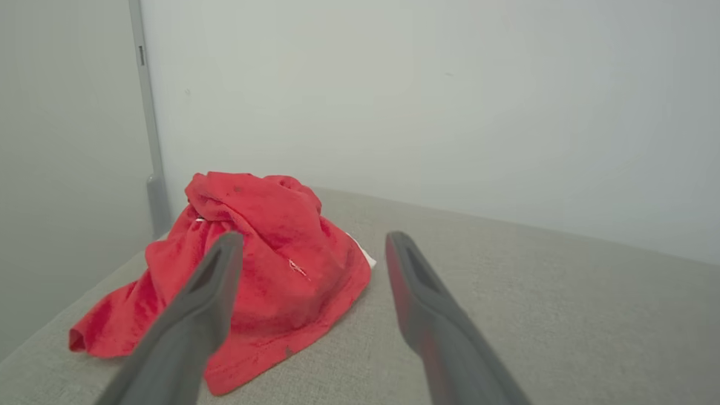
The distance from the surface at (342, 354) to the surface at (96, 362) is 179mm.
Seen from the camera, the surface at (96, 362) lies at a depth of 237mm.
From the camera, the surface at (226, 112) is more distant than the surface at (542, 251) by 311mm.
Seen from the camera, the surface at (518, 277) lies at a depth of 367mm.
From the camera's viewpoint, the farther of the surface at (342, 354) and the surface at (277, 131) is the surface at (277, 131).
